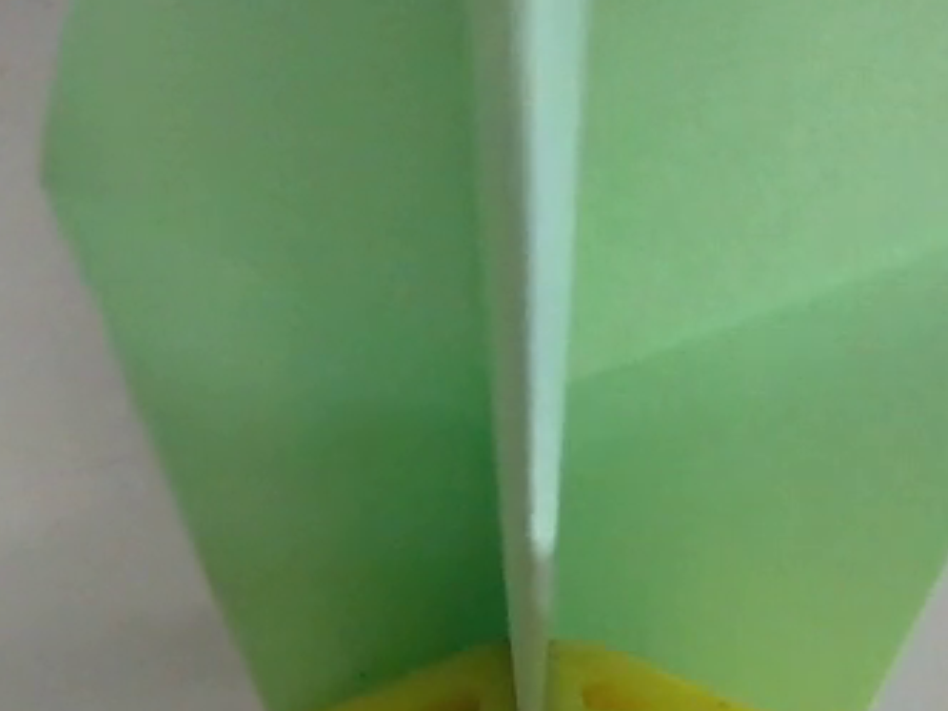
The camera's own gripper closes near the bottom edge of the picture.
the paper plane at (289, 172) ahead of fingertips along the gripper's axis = 2.6 cm
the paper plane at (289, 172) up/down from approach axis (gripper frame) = 3.7 cm up
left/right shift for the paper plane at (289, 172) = 2.2 cm to the left
